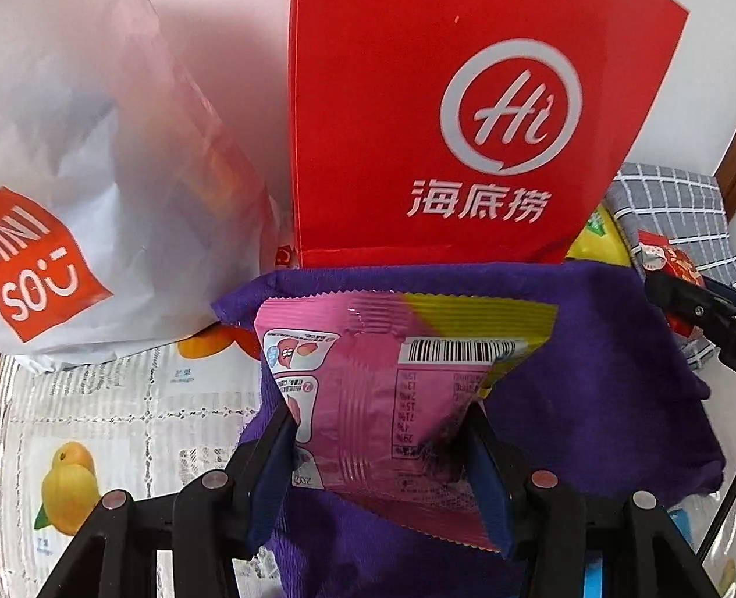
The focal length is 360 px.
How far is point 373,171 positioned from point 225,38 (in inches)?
6.41

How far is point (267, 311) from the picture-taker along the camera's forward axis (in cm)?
11.3

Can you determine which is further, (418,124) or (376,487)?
(418,124)

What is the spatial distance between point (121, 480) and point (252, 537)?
0.170 metres

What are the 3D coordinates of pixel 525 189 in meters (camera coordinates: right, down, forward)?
(0.098, -0.070, 0.202)

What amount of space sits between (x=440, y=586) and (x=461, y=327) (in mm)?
146

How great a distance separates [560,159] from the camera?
0.184m

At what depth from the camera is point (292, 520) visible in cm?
13.7

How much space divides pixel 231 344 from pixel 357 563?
6.22 inches

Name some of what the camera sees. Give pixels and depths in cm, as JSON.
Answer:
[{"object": "pink snack packet", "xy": [384, 380], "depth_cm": 9.4}, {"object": "red paper bag", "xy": [442, 89], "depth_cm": 14.4}]

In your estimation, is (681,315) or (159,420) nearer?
(681,315)

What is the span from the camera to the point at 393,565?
0.149 meters

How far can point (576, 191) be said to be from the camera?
0.685ft

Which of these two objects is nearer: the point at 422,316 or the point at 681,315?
the point at 422,316

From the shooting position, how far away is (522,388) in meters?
0.226

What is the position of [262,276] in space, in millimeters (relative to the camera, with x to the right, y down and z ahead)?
(-65, -15, 214)

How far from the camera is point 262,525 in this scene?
6.7cm

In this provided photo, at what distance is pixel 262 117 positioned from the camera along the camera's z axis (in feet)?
0.805
